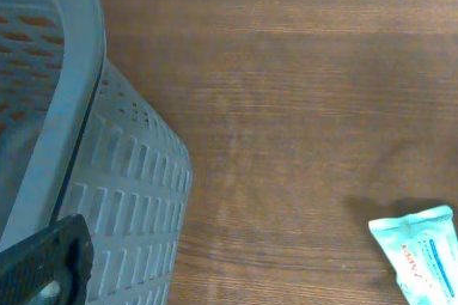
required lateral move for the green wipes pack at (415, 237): right
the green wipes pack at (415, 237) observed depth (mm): 364
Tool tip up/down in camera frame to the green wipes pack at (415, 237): down
